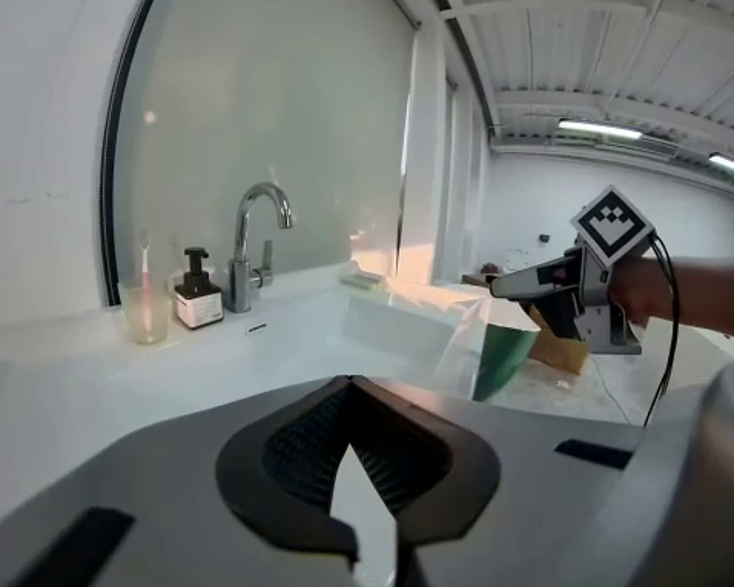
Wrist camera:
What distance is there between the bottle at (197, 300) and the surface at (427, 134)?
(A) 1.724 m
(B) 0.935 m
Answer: (A)
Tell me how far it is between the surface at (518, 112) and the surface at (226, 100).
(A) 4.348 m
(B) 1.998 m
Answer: (A)
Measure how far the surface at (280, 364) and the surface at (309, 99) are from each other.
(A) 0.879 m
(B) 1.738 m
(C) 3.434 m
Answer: (A)
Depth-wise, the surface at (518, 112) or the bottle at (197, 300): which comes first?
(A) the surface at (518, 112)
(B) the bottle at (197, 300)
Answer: (B)
